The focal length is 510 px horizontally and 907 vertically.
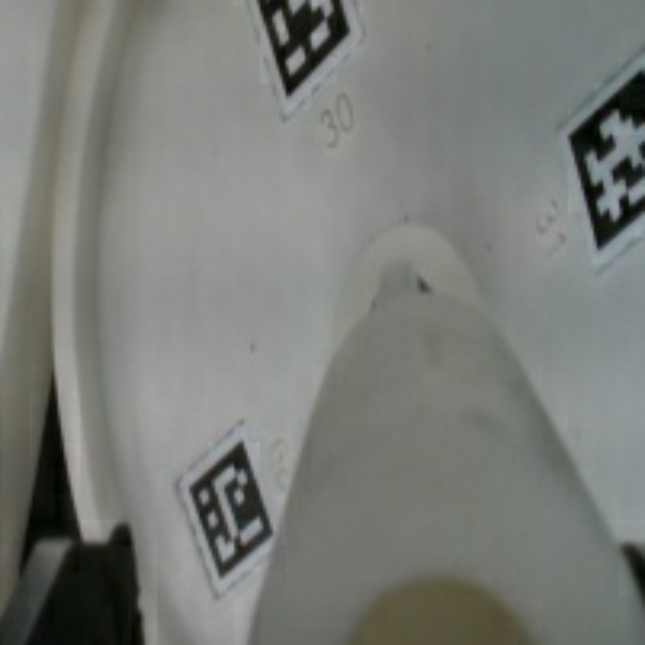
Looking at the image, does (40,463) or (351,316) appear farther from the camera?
(40,463)

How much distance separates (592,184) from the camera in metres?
0.135

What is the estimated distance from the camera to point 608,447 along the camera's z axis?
0.144m

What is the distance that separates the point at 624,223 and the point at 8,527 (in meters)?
0.187

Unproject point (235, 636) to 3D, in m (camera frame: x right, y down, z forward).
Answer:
(-0.027, 0.056, 0.161)

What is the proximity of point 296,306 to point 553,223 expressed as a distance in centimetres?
7.1

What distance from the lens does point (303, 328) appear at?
146 mm

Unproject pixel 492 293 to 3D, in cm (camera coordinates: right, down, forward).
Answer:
(4.7, -0.5, 14.1)

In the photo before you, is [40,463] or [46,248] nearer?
[46,248]

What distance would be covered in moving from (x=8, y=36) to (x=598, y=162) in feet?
0.487

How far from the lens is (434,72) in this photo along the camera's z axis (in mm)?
134

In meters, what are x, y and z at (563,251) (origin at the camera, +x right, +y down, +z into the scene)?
(0.065, -0.011, 0.138)

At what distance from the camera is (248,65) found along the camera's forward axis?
0.451ft

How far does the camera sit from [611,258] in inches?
5.39

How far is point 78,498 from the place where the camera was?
145mm

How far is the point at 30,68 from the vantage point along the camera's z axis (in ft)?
0.395

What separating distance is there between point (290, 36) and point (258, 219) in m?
0.029

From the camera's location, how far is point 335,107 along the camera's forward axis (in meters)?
0.138

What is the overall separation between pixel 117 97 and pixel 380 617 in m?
0.114
